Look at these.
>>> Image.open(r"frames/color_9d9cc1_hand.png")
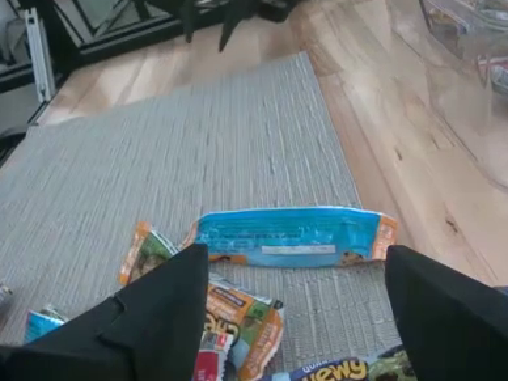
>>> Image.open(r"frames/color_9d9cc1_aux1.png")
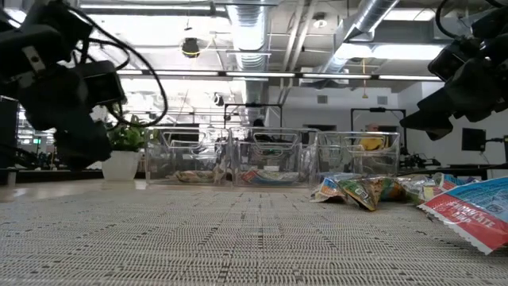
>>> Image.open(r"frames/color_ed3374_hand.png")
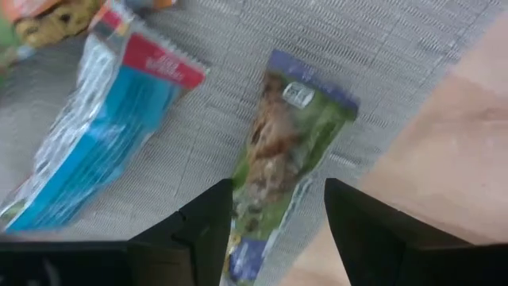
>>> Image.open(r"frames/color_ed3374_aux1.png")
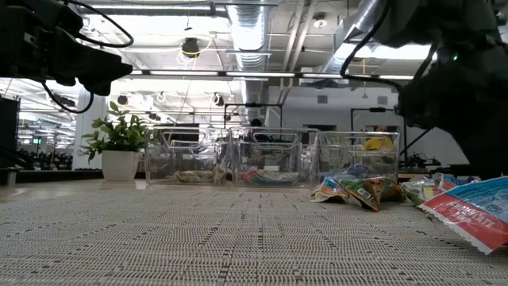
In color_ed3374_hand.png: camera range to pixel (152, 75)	98mm
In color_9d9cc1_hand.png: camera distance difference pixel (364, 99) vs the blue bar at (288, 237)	123mm
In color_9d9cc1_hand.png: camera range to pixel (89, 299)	283mm
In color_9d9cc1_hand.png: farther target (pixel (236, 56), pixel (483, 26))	Pixel (236, 56)
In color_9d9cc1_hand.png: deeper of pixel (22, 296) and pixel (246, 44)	Pixel (246, 44)
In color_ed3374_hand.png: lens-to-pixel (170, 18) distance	104mm
